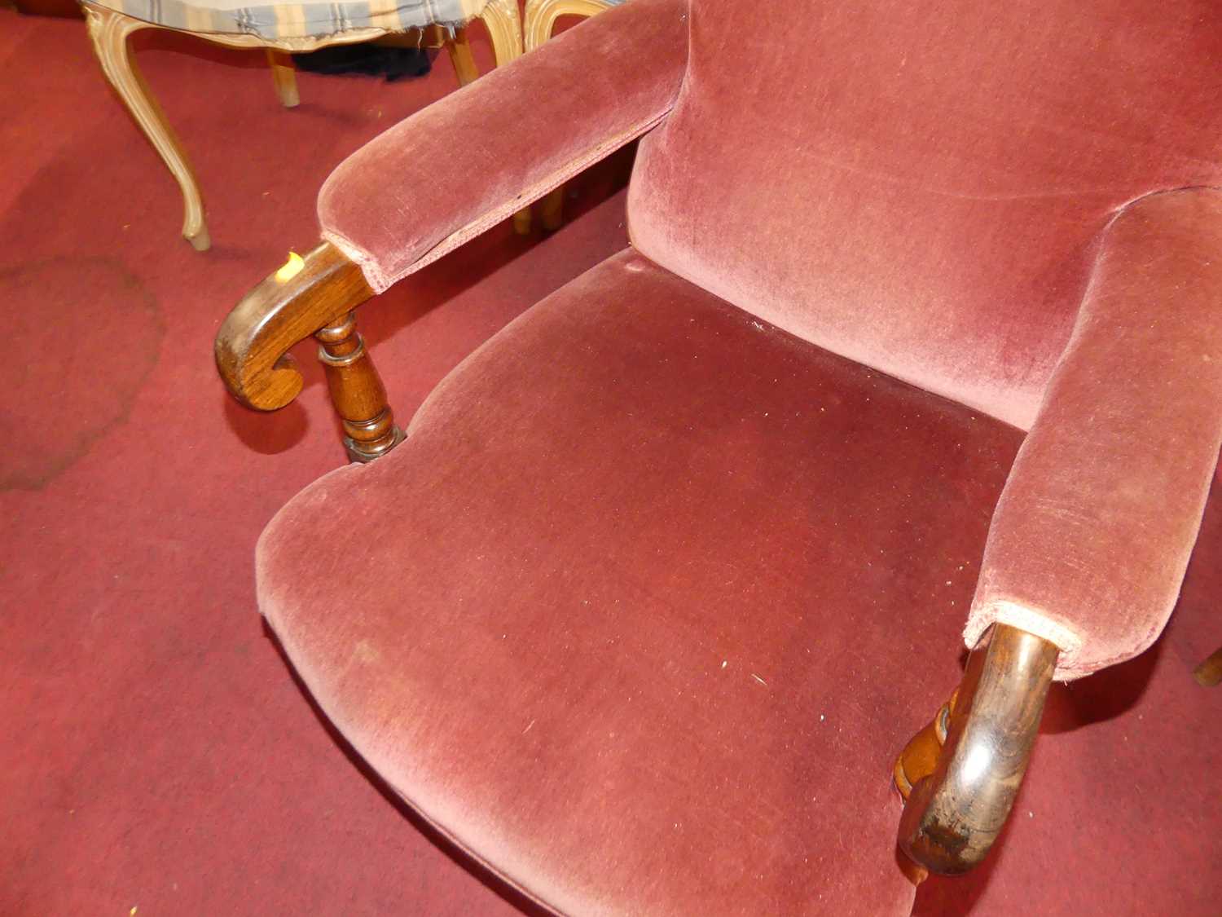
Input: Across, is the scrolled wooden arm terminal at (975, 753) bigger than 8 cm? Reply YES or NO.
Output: NO
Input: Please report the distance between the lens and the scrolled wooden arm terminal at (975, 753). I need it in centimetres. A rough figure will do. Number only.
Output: 66
